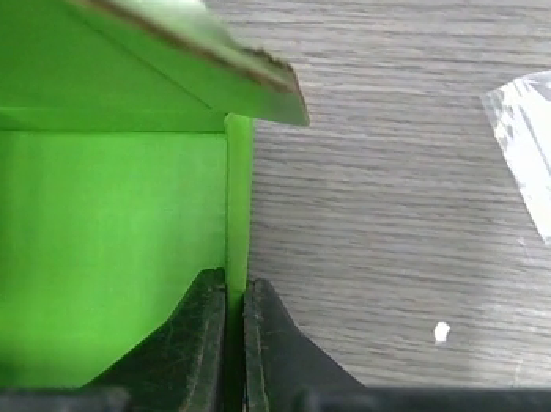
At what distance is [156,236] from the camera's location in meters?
0.161

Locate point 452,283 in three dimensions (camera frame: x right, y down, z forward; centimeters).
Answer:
(4.5, 2.0, 15.8)

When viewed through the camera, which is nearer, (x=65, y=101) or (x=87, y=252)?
(x=65, y=101)

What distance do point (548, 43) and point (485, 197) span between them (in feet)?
0.142

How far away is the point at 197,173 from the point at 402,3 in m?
0.071

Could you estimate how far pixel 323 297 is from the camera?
161 mm

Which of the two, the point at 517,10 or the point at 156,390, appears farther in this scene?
the point at 517,10

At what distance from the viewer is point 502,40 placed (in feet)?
0.537

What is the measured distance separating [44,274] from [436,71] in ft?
0.387

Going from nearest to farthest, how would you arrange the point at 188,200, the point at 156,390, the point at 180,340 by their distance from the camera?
the point at 156,390
the point at 180,340
the point at 188,200

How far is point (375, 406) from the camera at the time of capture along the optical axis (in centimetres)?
3.5

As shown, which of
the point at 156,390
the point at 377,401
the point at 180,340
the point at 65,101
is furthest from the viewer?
the point at 65,101

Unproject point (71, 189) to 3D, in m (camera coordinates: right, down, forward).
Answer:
(-0.054, -0.004, 0.162)

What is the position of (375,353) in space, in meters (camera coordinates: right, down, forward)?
(0.025, 0.038, 0.158)

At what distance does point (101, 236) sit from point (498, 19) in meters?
0.119

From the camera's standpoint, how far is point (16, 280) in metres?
0.165

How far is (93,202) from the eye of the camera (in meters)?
0.162

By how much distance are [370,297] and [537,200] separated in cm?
4.8

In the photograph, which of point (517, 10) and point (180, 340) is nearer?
point (180, 340)

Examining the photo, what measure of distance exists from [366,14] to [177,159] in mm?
64

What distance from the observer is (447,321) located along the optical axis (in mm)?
158

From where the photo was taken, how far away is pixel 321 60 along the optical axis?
16.8cm

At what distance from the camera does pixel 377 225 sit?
16.2 cm
